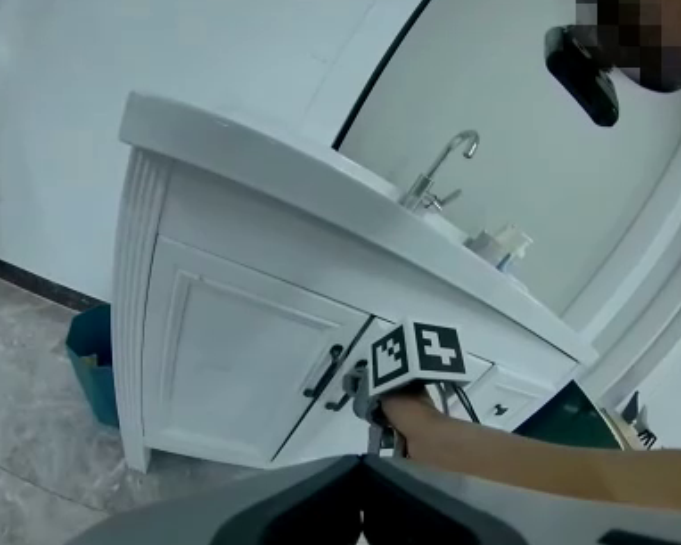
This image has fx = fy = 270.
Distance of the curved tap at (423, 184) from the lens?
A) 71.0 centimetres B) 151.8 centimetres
A
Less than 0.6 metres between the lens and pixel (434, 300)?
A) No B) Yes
B
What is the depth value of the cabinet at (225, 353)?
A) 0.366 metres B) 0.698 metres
A
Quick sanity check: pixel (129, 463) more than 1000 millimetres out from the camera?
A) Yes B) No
B
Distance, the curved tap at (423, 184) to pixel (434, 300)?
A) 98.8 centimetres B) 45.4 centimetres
B
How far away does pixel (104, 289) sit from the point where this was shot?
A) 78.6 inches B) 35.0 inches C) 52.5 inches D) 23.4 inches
D
